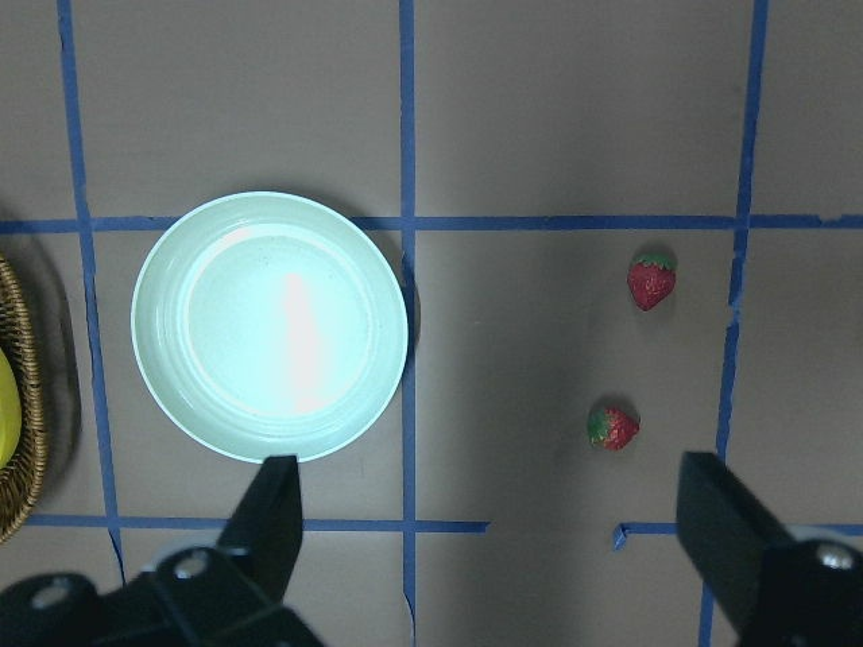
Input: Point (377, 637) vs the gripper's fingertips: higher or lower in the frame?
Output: Point (377, 637) is lower in the frame.
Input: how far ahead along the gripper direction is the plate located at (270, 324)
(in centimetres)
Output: It's 30.5 centimetres.
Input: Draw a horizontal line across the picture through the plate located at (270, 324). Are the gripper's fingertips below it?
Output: Yes.
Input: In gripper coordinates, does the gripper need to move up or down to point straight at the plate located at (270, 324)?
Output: Shift down.
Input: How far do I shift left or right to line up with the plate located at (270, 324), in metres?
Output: About 0.145 metres left, I think.
